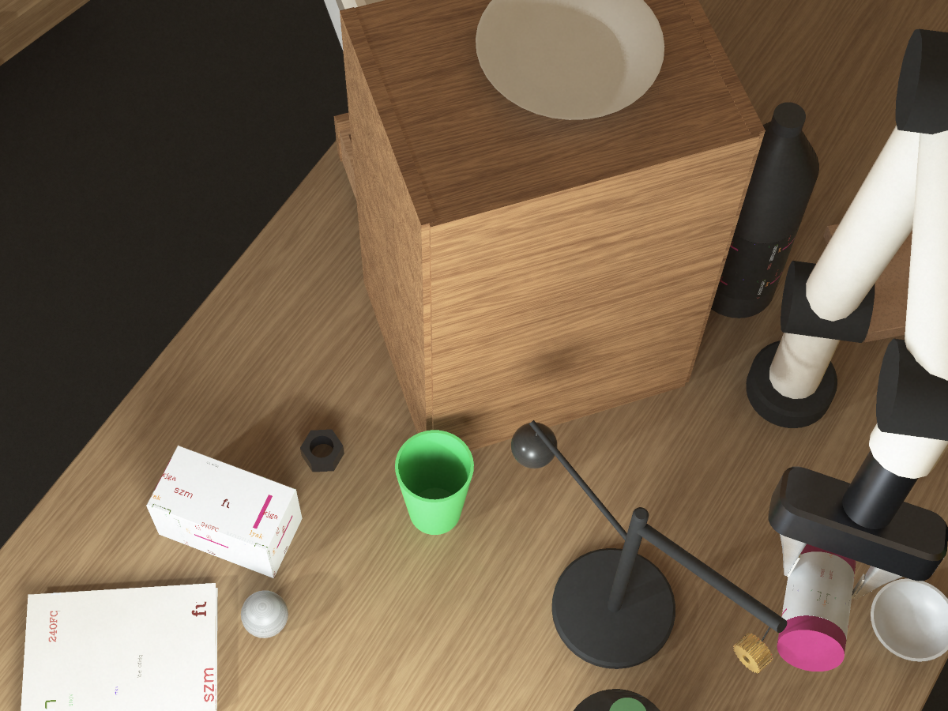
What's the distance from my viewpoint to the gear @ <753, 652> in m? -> Looks like 1.30 m.
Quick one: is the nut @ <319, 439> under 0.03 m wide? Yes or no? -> No
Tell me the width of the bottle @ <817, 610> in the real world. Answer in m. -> Around 0.05 m, I'd say.
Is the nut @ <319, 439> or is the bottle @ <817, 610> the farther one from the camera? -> That would be the nut.
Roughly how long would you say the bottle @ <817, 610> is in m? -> I make the bottle @ <817, 610> about 0.10 m.
